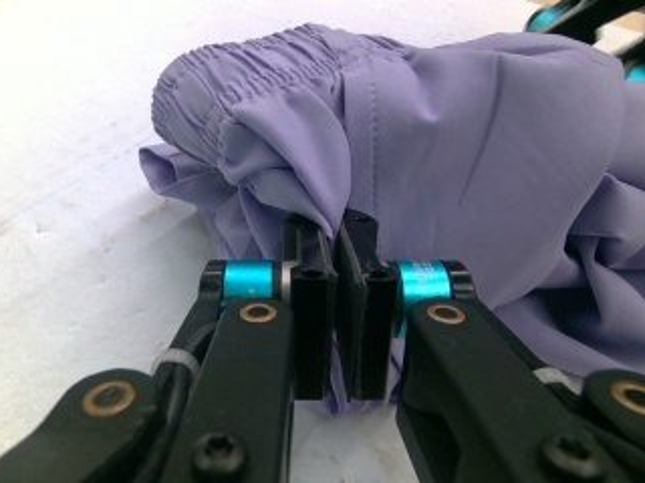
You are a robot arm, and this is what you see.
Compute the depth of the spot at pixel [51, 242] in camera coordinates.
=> Approximately 15.3 centimeters.
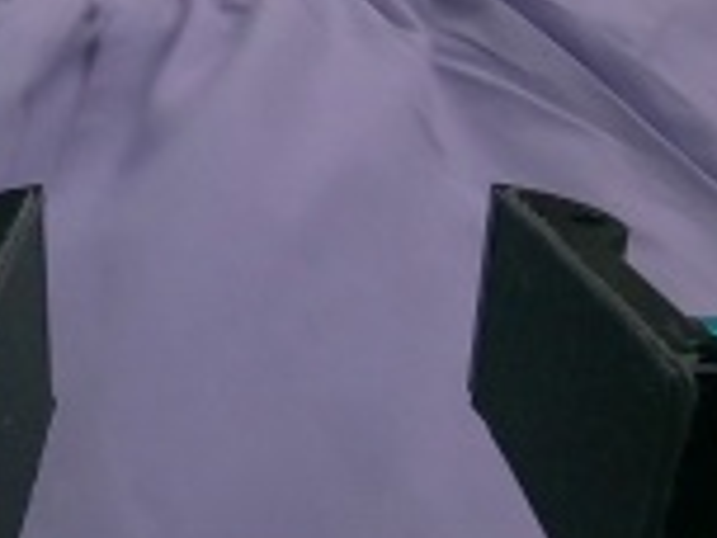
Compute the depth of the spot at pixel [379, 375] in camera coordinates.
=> Approximately 20.5 centimeters.
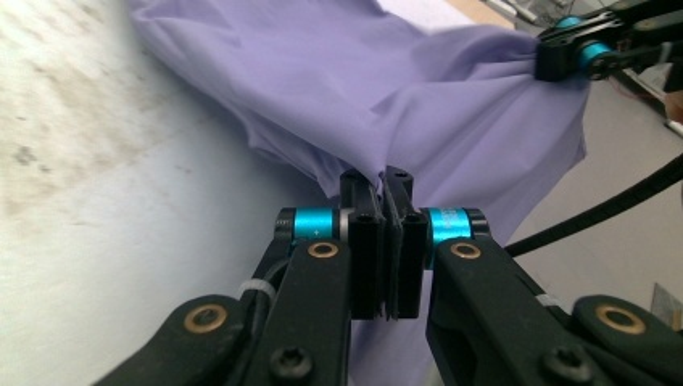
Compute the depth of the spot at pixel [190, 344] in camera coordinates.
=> Approximately 5.2 centimeters.
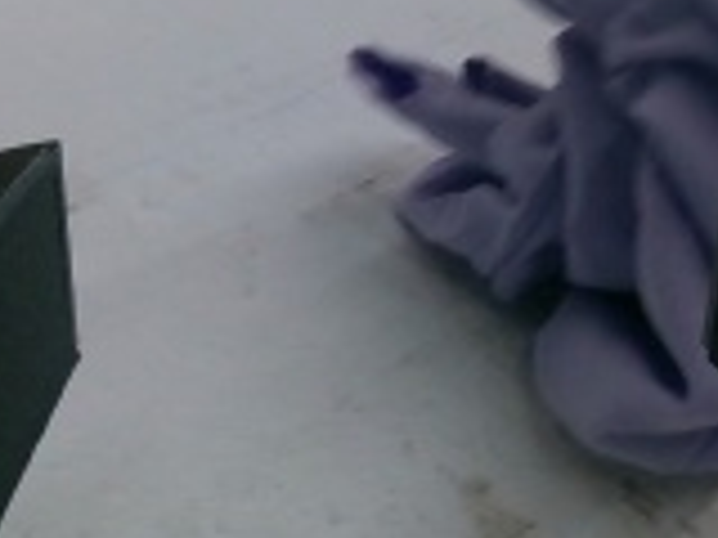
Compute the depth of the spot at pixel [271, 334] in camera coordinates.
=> Approximately 20.8 centimeters.
